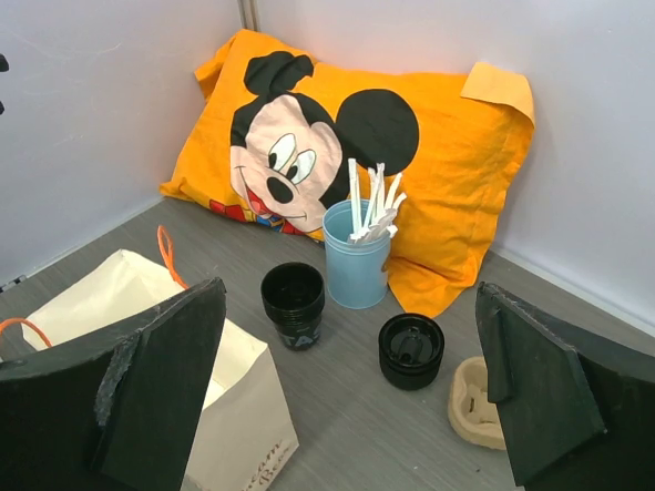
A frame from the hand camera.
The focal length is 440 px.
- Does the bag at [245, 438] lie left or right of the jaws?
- Left
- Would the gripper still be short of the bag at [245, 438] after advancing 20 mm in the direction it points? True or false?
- True
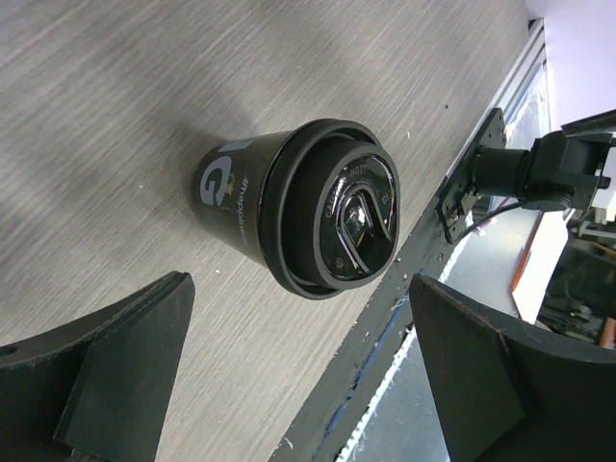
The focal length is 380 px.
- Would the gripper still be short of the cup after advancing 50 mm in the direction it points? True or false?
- False
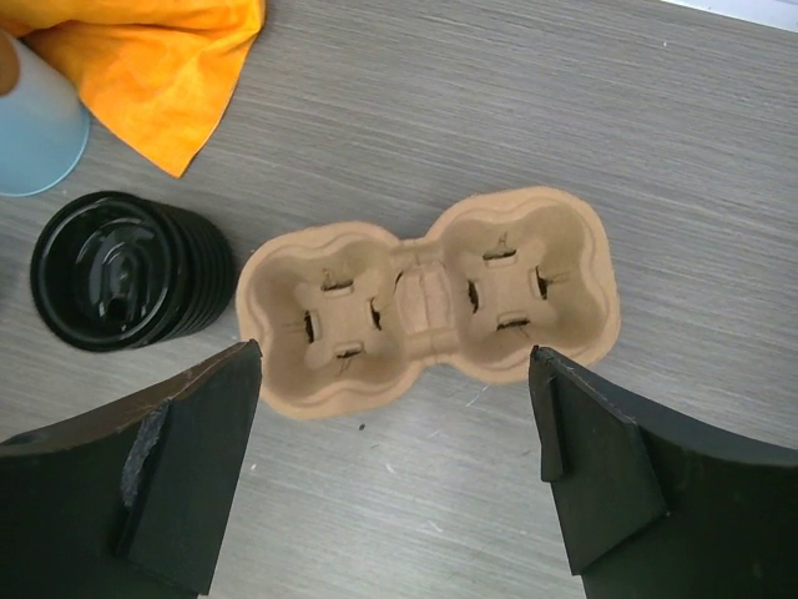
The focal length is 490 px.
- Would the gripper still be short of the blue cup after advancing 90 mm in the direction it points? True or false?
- True
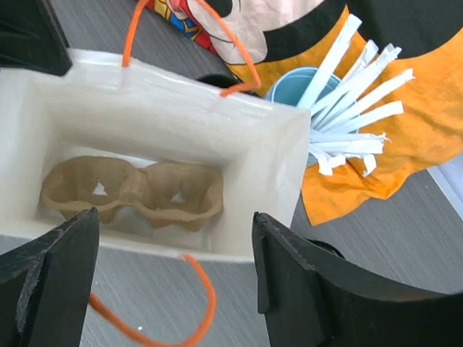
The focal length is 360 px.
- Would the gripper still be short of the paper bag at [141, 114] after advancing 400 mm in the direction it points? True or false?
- False
